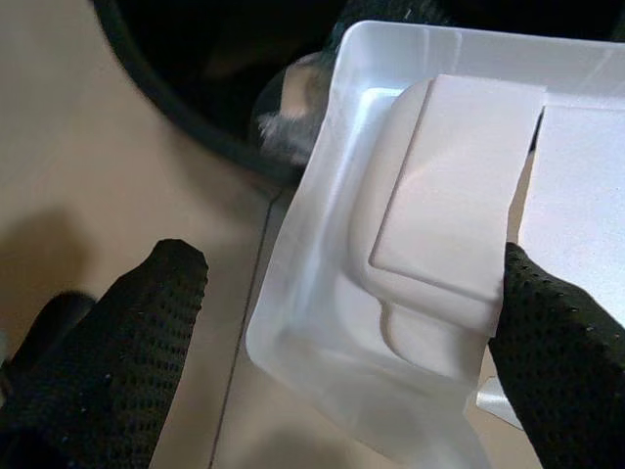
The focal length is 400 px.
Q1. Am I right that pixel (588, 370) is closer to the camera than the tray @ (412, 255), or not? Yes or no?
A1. yes

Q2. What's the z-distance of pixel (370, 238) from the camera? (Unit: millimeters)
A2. 98 millimeters

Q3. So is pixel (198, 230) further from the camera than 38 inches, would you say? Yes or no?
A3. no

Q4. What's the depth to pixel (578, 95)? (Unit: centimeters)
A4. 12.0 centimeters

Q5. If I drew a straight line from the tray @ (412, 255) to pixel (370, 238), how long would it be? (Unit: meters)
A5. 0.012 meters

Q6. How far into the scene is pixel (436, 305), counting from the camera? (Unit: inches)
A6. 3.4 inches

